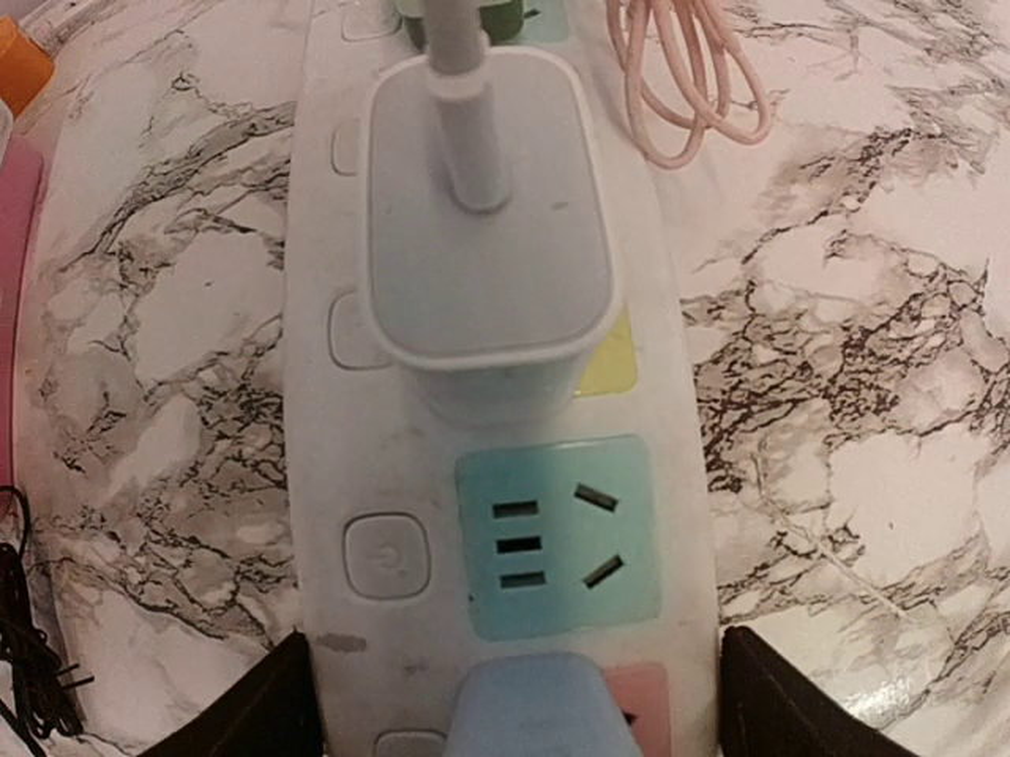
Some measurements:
**If a background remover erased everything farther away than the nearer of the teal socket near <553, 538> and the white rounded-square plug near <482, 237>, would the teal socket near <553, 538> survive?**
no

**If a scanner read this picture from top to bottom, which of the white rounded-square plug near <482, 237> or the pale blue plug near <529, 712> would get scanned first?**
the white rounded-square plug

